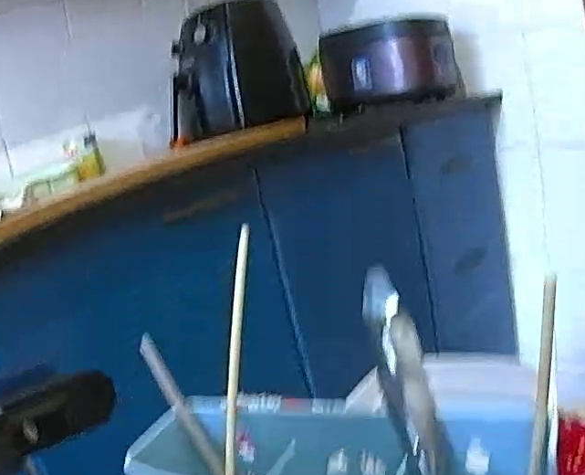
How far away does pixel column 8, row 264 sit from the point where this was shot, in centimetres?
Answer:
59.5 cm
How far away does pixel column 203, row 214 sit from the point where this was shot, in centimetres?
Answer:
78.6 cm
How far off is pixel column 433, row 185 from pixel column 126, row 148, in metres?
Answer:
0.685 m
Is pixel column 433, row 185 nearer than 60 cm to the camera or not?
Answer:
no
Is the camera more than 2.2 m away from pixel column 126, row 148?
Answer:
no
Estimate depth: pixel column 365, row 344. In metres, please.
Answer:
1.030 m
